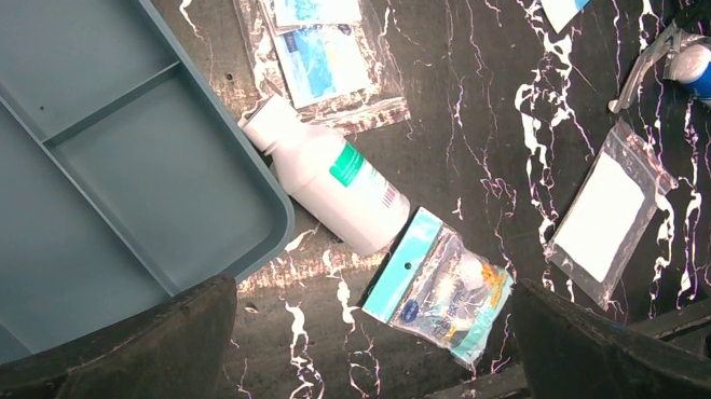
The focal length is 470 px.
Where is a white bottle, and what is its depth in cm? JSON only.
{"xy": [331, 180], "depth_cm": 24.7}
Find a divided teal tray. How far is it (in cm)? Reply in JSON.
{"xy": [109, 198], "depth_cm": 24.4}
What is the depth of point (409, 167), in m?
0.313
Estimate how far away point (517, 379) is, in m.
0.376
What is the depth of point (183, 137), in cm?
25.4
